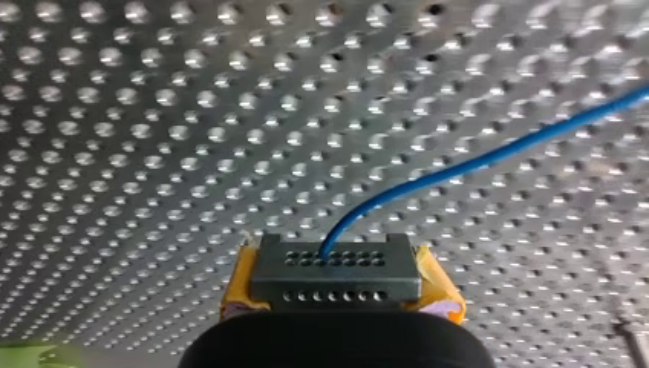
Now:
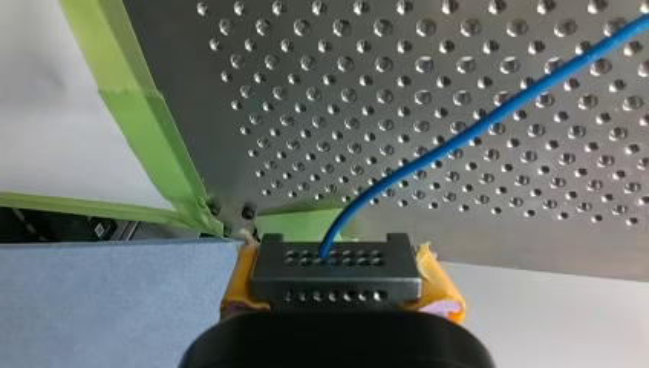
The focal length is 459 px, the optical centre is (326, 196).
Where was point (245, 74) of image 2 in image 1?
out of view
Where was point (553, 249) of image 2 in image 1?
out of view
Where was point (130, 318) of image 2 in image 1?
out of view
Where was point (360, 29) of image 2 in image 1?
out of view
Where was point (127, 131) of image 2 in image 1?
out of view
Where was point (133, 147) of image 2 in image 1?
out of view
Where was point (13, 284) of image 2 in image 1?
out of view
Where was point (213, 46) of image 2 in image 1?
out of view
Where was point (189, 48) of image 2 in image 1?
out of view
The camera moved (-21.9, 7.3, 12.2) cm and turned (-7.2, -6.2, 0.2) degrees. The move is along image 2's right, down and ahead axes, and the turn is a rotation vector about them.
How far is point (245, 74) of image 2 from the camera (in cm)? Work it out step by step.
In image 1: out of view, so can't triangulate
Estimated depth ≈ 26.2 cm
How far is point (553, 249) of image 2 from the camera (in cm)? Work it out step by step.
In image 1: out of view, so can't triangulate
Estimated depth ≈ 32.8 cm
